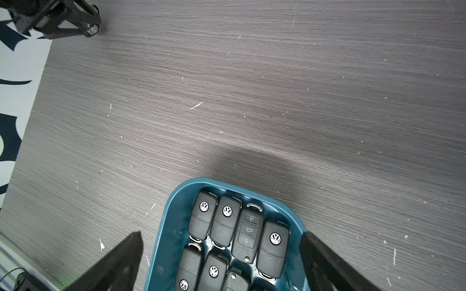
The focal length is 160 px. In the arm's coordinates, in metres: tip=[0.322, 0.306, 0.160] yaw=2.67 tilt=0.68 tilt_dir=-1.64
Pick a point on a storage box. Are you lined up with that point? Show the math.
Storage box: at (171, 227)
Where the gripper would land, going straight down: (256, 203)
Error right in the picture: about -0.103 m
Error up in the picture: about -0.028 m
Picture right, in the arm's axes = (cos(yaw), sin(yaw)) = (cos(2.67), sin(2.67)) = (-0.891, 0.454)
Picture up, in the arm's axes = (-sin(yaw), cos(yaw)) = (-0.454, -0.891)
Move = error right * picture right + error up * picture up = -0.103 * (-0.891, 0.454) + (-0.028) * (-0.454, -0.891) = (0.104, -0.022) m
New position = tip + move = (0.322, 0.306) + (0.104, -0.022) = (0.426, 0.284) m
Length of the move = sqrt(0.104^2 + (-0.022)^2) = 0.106 m
Lined up (within 0.02 m)? 0.106 >= 0.02, so no
